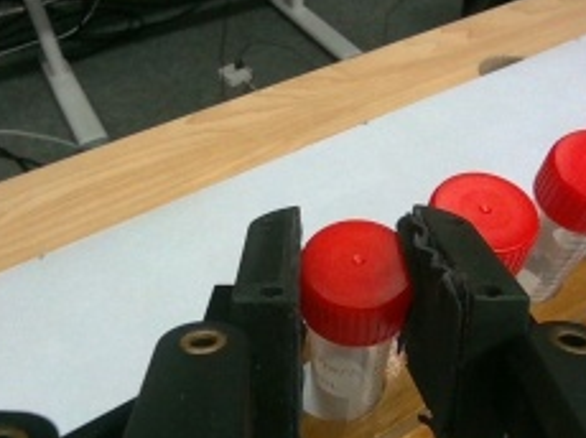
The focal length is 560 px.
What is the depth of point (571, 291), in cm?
14.8
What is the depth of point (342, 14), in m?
1.785
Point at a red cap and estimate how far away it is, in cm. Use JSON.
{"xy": [352, 276], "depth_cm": 8.5}
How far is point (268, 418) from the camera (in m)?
0.080
